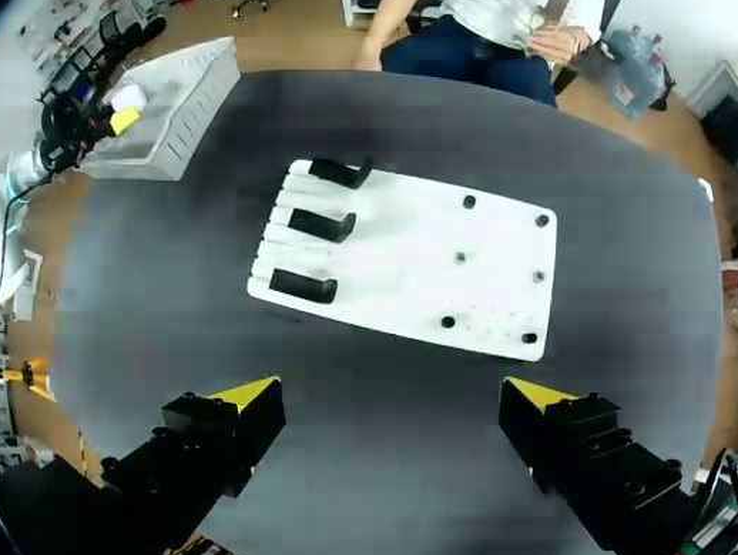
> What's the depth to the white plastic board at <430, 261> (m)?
0.281 m.
